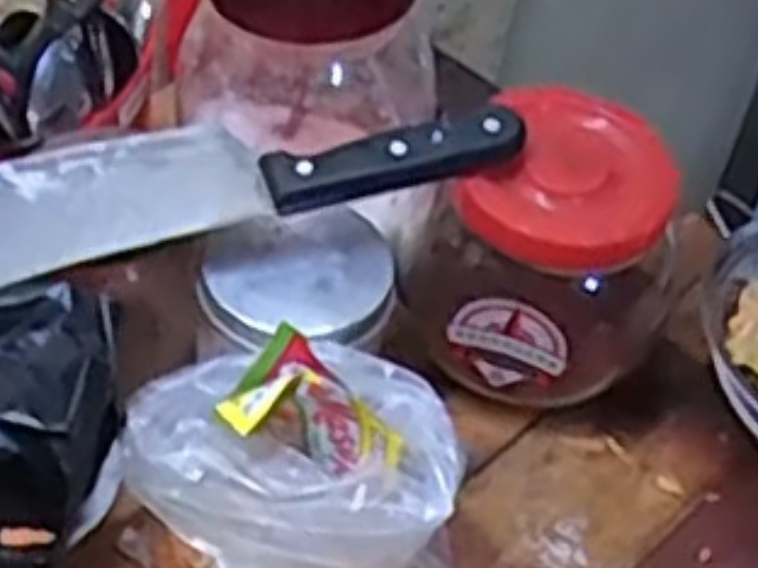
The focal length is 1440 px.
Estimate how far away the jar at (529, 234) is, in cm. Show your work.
Endpoints: (543, 85), (543, 409)
Real size: about 15.7 cm
Size in pixels = 409 - 85 = 324 px
Distance from the camera = focal length * real size / size in pixels = 1440 * 15.7 / 324 = 69.8 cm
